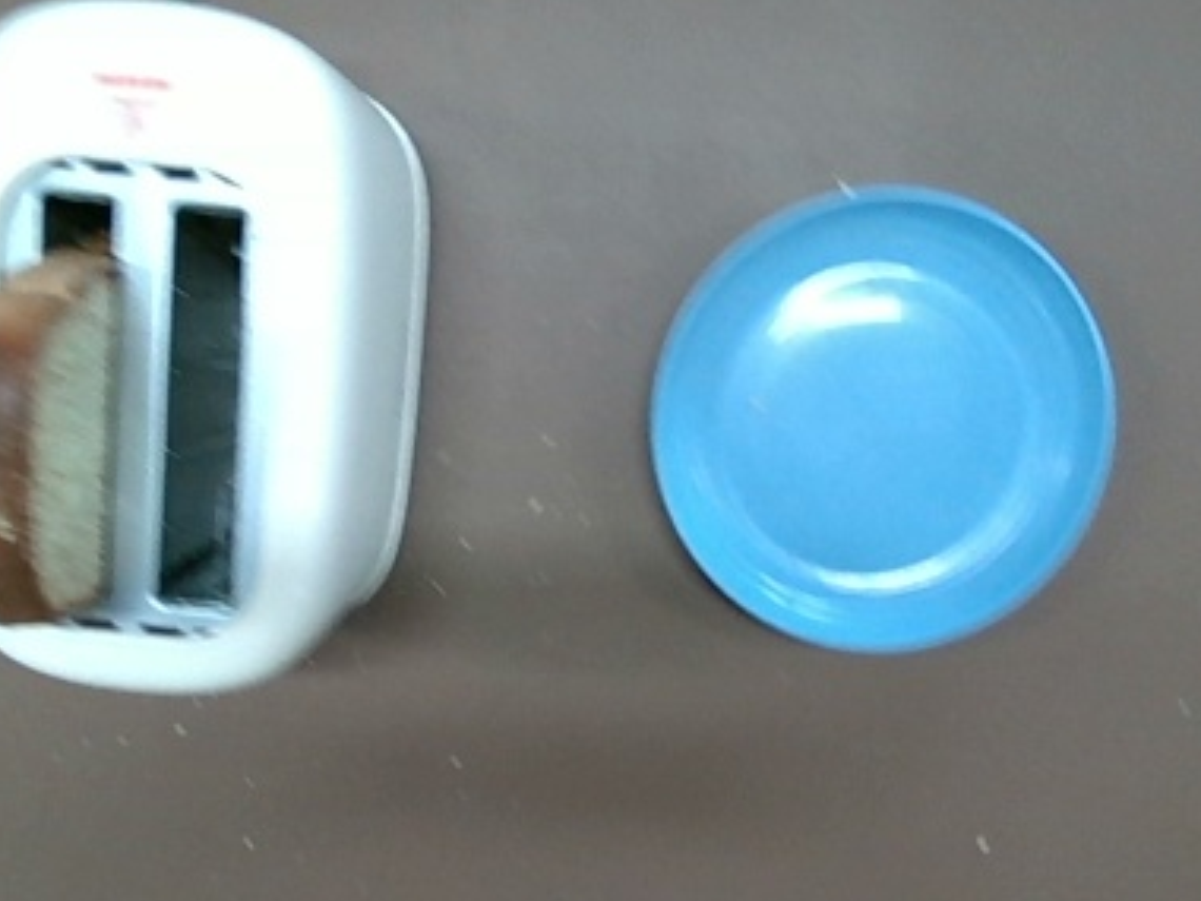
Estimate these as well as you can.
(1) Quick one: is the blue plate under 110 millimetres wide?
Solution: no
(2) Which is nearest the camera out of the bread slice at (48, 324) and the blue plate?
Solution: the bread slice
